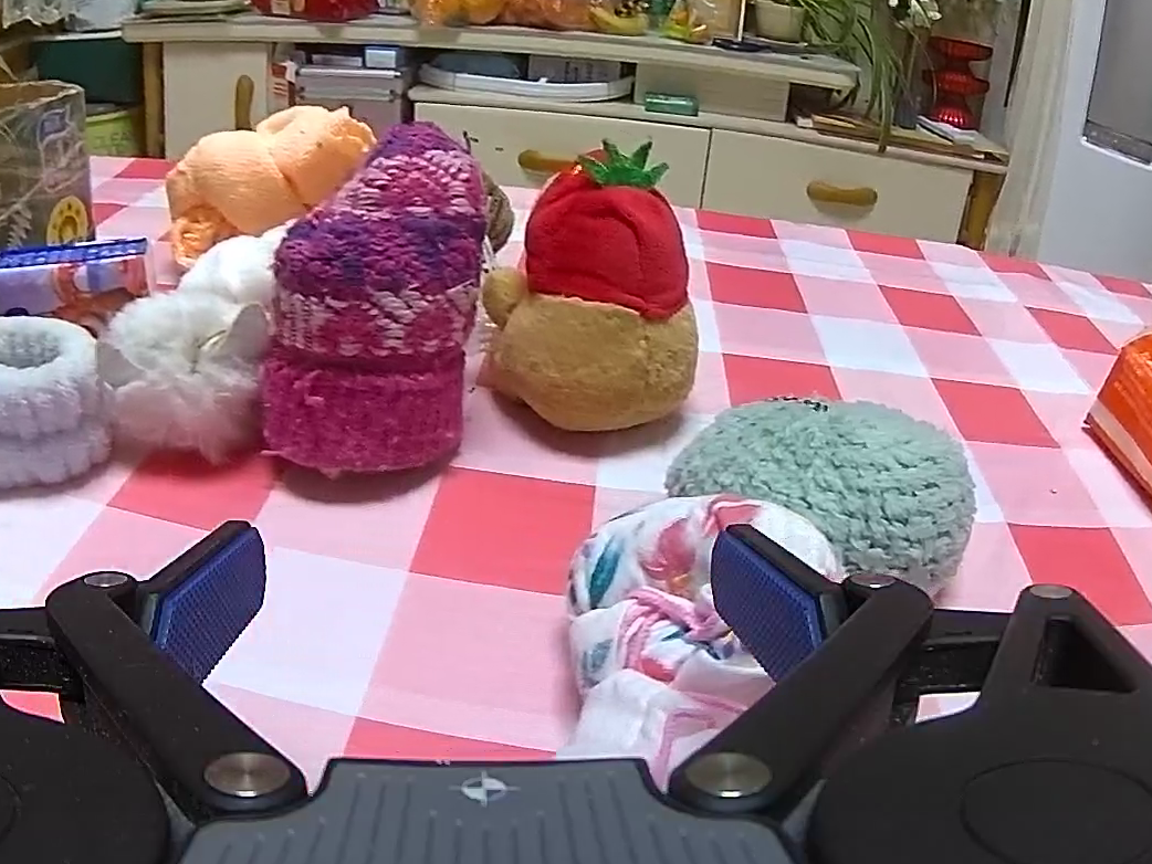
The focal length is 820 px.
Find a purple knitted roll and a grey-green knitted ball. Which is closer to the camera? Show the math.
Purple knitted roll: pixel (375, 277), depth: about 23.4 cm
Grey-green knitted ball: pixel (872, 476), depth: about 20.9 cm
Depths: 20.9 < 23.4
Closer: grey-green knitted ball
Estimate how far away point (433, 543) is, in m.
0.241
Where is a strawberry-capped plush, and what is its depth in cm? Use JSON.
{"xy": [603, 236], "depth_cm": 27.2}
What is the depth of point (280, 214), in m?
0.365
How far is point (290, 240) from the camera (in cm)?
23.9
